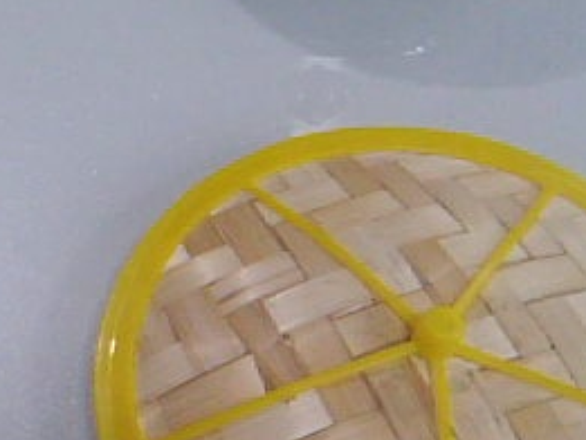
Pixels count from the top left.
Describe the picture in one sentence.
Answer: A round, flat woven item with a yellow rim and yellow spokes lies on a pale grey surface, with a darker grey rounded shape at the top of the view.
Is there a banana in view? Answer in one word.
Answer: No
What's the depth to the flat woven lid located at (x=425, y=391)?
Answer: 14 inches
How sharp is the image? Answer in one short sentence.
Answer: The image is somewhat soft and grainy.
